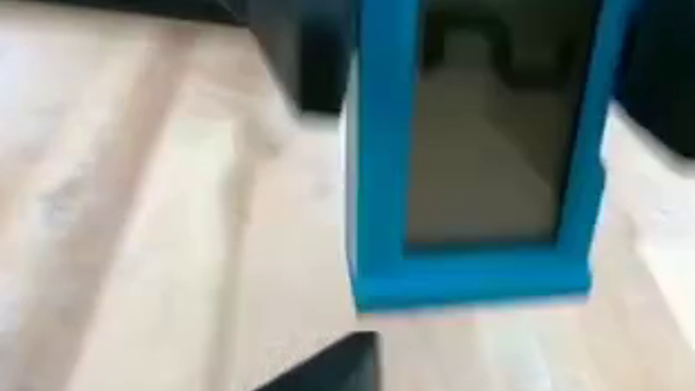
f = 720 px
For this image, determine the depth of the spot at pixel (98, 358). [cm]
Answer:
25.6cm.
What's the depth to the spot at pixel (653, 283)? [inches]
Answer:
12.4in.
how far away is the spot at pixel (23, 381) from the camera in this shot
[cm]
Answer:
24.6cm.
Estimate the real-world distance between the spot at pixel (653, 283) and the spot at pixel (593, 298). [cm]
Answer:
3.6cm.
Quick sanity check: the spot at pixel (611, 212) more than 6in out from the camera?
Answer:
Yes.
